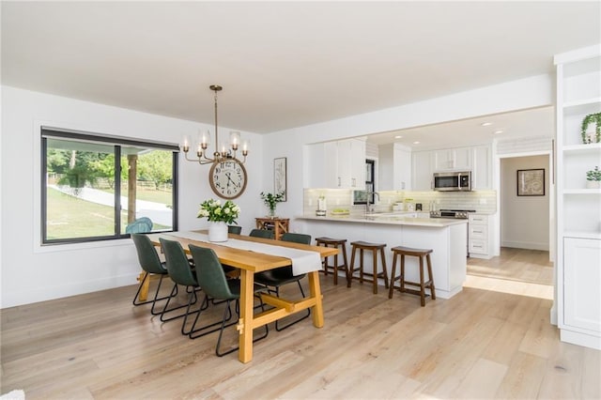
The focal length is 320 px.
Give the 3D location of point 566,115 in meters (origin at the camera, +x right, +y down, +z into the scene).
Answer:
(2.46, -0.79, 2.97)

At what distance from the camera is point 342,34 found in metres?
2.36

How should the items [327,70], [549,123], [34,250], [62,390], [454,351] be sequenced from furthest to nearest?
[549,123], [34,250], [327,70], [454,351], [62,390]

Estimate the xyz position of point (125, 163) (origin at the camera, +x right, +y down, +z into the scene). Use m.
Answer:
(-2.45, -0.51, 4.50)

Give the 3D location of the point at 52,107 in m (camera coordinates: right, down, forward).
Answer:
(-2.94, -1.09, 3.80)

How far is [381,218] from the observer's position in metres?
4.87

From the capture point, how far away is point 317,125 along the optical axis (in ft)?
16.9

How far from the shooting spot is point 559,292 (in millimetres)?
2721

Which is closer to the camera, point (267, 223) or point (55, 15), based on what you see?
point (55, 15)

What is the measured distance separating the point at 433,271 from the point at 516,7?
2.87 metres

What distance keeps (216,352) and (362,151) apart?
14.8 ft

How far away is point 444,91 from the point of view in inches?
141

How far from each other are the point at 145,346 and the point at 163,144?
9.87 ft

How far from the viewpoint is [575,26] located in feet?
7.49

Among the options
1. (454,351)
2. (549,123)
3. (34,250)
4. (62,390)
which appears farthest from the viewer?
(549,123)

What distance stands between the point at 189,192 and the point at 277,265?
10.1 ft

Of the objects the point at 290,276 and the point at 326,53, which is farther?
the point at 290,276

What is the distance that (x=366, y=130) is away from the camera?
14.8 ft

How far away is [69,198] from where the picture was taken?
4.05 metres

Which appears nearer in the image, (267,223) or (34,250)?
(34,250)

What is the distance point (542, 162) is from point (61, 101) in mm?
8977

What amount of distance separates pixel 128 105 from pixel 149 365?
325cm

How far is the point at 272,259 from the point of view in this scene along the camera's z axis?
8.52 feet
